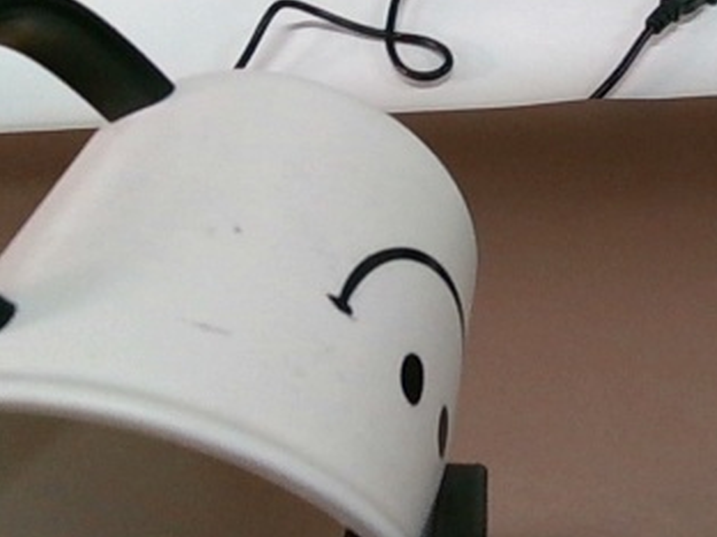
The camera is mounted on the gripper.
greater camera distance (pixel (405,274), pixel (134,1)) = pixel (134,1)
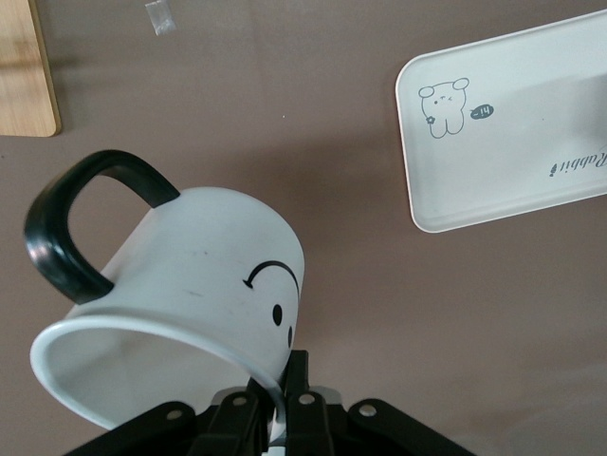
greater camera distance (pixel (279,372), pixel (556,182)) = pixel (556,182)
